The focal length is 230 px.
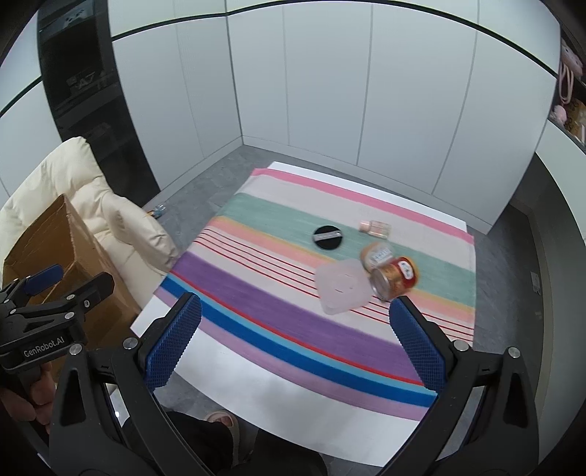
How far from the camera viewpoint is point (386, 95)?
0.860m

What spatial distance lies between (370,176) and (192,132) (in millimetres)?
1110

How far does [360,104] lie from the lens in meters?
0.969

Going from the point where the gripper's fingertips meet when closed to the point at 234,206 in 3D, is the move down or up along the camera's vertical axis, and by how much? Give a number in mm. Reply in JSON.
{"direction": "up", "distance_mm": 92}

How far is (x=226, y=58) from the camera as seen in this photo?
42.81 inches

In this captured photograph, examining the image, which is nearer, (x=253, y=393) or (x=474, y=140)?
(x=253, y=393)

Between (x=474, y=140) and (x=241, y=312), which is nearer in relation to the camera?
(x=241, y=312)

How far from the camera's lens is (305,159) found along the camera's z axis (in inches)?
55.96

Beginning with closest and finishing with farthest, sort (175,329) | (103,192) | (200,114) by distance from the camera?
(175,329) → (103,192) → (200,114)

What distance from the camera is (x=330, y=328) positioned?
0.314 m

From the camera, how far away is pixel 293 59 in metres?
0.959

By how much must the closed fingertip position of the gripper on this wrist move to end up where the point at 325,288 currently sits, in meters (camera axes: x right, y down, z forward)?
(0.048, 0.052, 0.210)

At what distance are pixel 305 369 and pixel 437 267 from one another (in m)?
0.307

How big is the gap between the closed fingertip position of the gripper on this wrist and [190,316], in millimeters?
61

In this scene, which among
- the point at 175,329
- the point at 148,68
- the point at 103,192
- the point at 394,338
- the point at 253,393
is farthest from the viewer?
the point at 148,68

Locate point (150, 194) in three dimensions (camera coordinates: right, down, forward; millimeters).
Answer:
(-837, -215, 1118)

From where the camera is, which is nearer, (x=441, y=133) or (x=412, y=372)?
(x=412, y=372)

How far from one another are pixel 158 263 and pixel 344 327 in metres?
0.387

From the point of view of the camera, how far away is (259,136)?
1.490 m

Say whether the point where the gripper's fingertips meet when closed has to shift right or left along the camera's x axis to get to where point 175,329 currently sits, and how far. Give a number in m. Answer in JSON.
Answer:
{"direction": "left", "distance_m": 0.050}

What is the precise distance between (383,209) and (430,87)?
749 millimetres

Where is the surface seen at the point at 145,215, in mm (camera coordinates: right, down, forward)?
(-301, -31, 389)

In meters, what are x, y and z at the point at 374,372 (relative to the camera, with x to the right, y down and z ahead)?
(0.116, 0.204, 0.262)

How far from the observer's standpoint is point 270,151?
1530mm

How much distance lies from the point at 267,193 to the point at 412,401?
0.504m

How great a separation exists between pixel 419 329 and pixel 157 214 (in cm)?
133.7

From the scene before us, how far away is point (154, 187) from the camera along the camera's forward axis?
1.123 m
